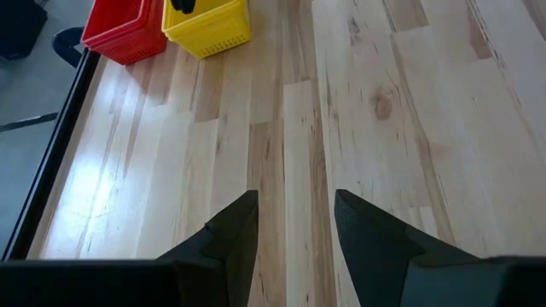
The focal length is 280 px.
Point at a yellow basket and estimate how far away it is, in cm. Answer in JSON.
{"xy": [209, 30], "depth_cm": 37.8}
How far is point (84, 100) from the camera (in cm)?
49.0
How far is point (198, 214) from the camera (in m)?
0.315
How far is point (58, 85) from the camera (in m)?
2.359
